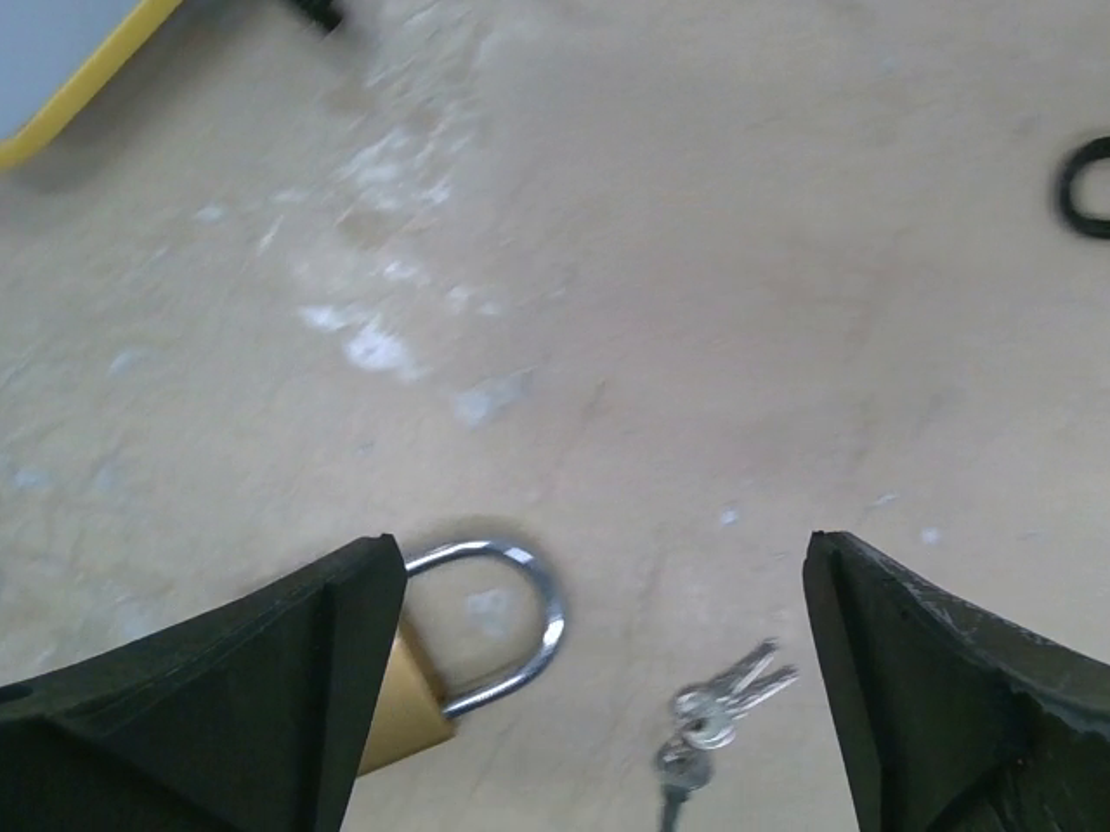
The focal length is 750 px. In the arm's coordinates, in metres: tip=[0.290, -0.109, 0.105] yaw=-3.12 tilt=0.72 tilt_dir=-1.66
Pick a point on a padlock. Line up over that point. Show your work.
Padlock: pixel (411, 727)
Where the gripper would land: (590, 466)
Gap right in the picture: about -0.057 m
Gap up in the picture: about -0.081 m
Picture right, in the arm's axes = (cos(yaw), sin(yaw)) = (cos(-3.12), sin(-3.12)) = (-1.000, -0.022)
Picture up, in the arm's axes = (-sin(yaw), cos(yaw)) = (0.022, -1.000)
Move = gap right * picture right + gap up * picture up = -0.057 * (-1.000, -0.022) + (-0.081) * (0.022, -1.000) = (0.055, 0.082) m
New position = tip + move = (0.290, -0.109) + (0.055, 0.082) = (0.345, -0.027) m
Length of the move = sqrt(0.055^2 + 0.082^2) = 0.099 m
Lined up before moving (within 0.02 m)? 0.099 >= 0.02, so no
